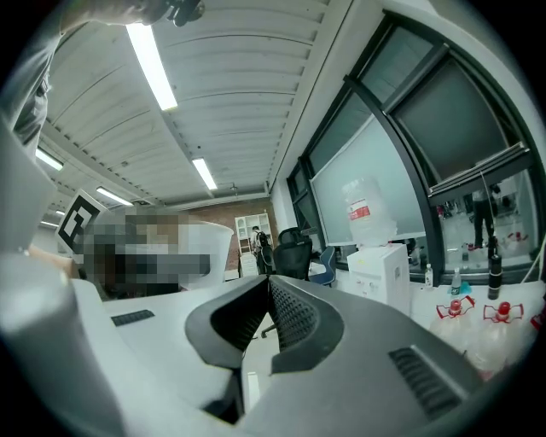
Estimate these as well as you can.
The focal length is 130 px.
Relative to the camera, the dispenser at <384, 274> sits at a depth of 50.5 cm.
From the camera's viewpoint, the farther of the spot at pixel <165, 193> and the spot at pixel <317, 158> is the spot at pixel <165, 193>.
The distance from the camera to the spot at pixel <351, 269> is 74.7 cm.
